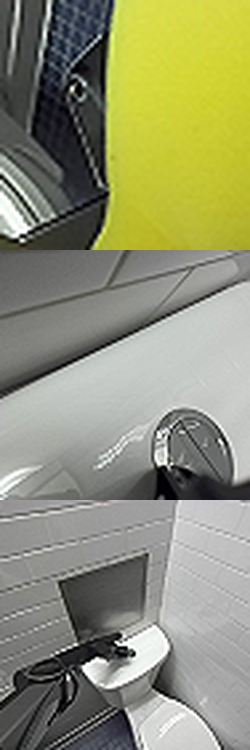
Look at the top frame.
Operator: If I'm looking through this camera, how far away is point (29, 216)?
1: 34 centimetres
2: 156 centimetres
3: 72 centimetres
4: 336 centimetres
Robot: 3
Operator: How far off is point (33, 208) from whoever took this picture?
1: 137 centimetres
2: 73 centimetres
Robot: 2
Operator: Distance of point (36, 130) from the lens?
1: 189 centimetres
2: 135 centimetres
Robot: 2
Operator: Guess how far point (95, 25) is from the lens.
1: 41 centimetres
2: 66 centimetres
3: 105 centimetres
Robot: 3
Operator: Camera-to-point (21, 166) range?
1: 155 centimetres
2: 79 centimetres
3: 304 centimetres
Robot: 2
Operator: What's the depth of point (48, 119) in this frame?
1: 129 centimetres
2: 246 centimetres
Robot: 1
Operator: Point (107, 9): less than 59 centimetres from camera?
1: No
2: Yes
Robot: 1
